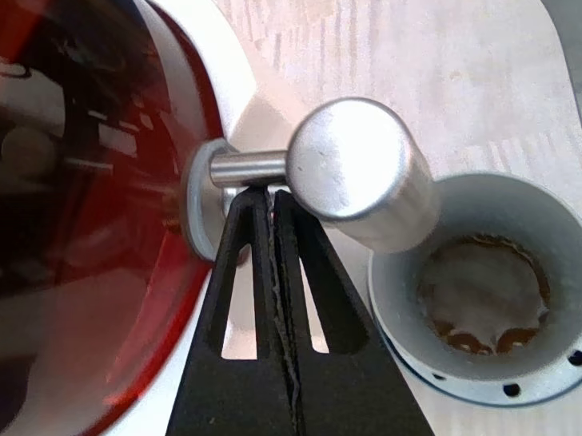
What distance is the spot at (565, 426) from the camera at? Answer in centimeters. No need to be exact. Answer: 31 centimeters
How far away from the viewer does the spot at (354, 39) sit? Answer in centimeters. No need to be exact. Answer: 41 centimeters
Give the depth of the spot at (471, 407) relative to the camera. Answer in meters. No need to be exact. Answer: 0.33 meters
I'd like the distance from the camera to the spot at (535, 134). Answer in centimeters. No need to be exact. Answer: 35 centimeters
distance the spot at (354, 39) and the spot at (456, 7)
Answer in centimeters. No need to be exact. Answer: 7 centimeters
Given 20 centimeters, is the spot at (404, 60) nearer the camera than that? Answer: No
